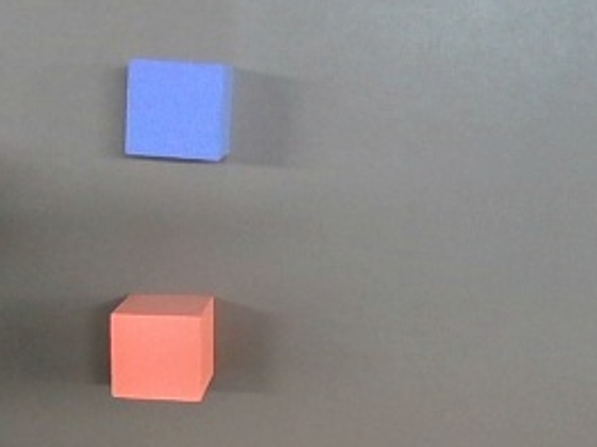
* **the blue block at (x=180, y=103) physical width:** 7 cm
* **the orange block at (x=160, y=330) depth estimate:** 59 cm
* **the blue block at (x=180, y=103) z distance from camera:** 56 cm
